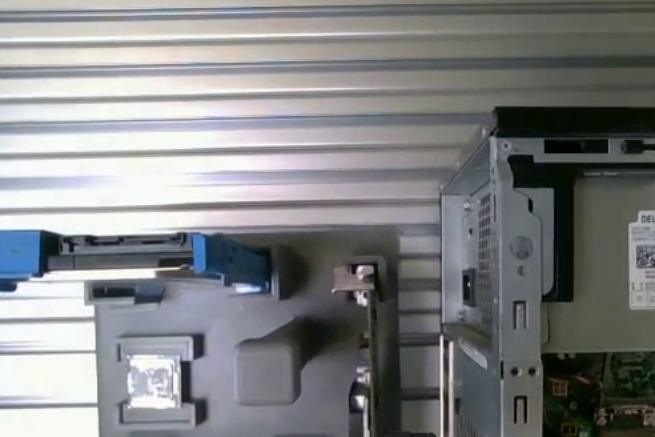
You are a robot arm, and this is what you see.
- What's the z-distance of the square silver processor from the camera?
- About 36.1 cm from the camera.
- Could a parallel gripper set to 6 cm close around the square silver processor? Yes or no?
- Yes.
